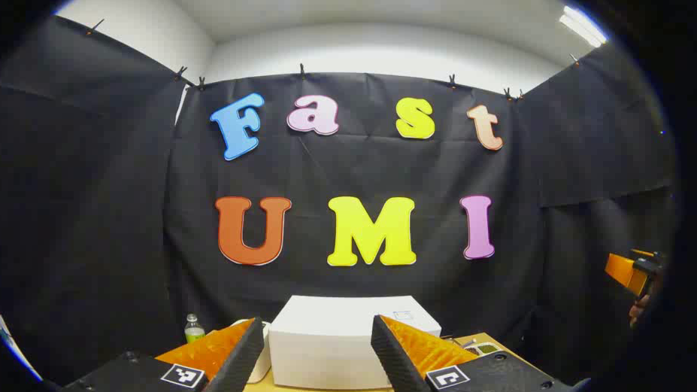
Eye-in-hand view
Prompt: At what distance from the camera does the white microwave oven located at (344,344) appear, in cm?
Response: It's 43.3 centimeters away.

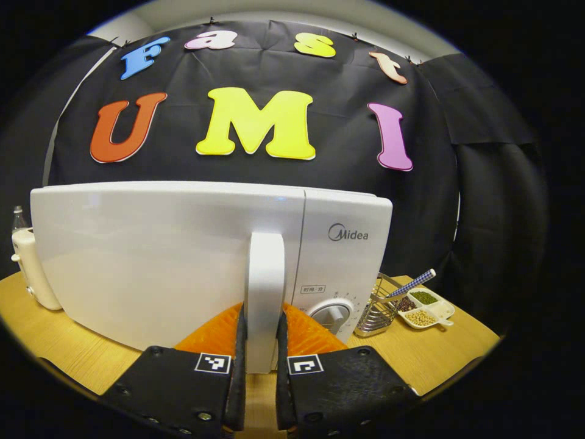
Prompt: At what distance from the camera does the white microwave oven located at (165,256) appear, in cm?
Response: It's 11.1 centimeters away.

